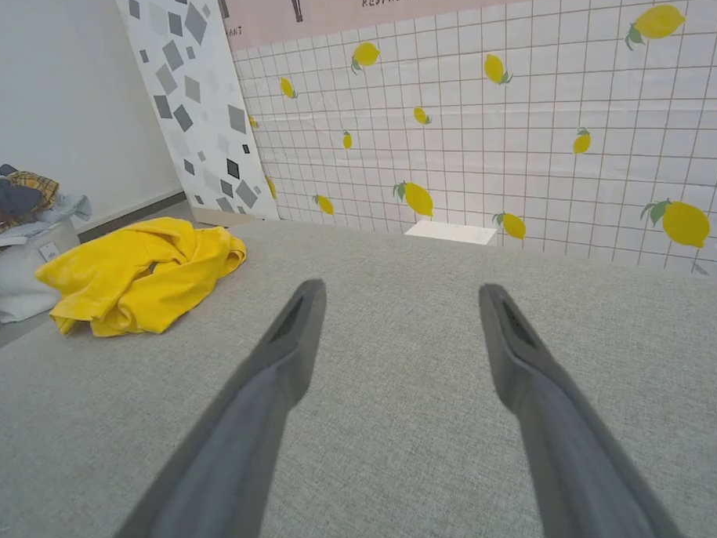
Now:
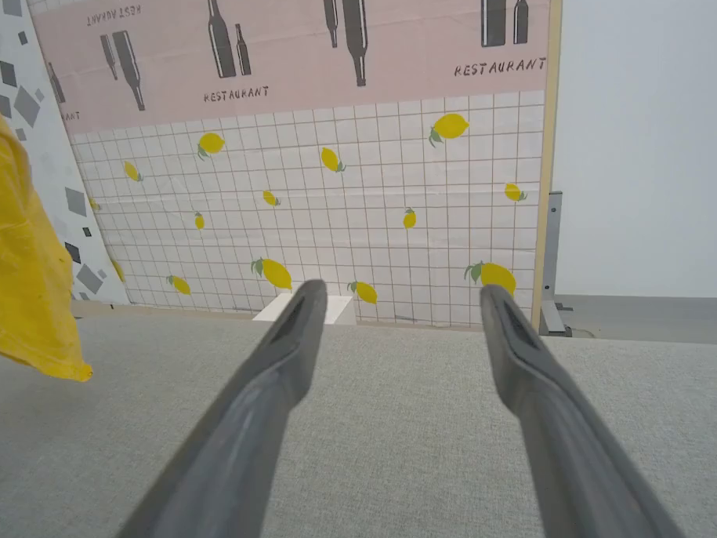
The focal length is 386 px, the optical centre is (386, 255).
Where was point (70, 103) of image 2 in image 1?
[233, 17]
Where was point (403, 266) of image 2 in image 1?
[565, 198]
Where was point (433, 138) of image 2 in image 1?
[632, 38]
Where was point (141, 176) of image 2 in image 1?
[295, 92]
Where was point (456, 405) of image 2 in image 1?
[715, 350]
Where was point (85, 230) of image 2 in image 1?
[245, 147]
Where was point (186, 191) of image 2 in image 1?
[337, 108]
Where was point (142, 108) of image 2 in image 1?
[299, 19]
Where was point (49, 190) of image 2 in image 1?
[214, 108]
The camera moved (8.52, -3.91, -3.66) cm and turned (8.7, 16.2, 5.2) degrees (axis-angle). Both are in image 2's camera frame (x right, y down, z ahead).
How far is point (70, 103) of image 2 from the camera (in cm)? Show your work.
Match in image 1: (233, 17)
Lens distortion: too large to triangulate
Depth ≈ 98.6 cm
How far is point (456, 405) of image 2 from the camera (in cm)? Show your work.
Match in image 1: (715, 350)
Lens distortion: too large to triangulate
Depth ≈ 31.5 cm
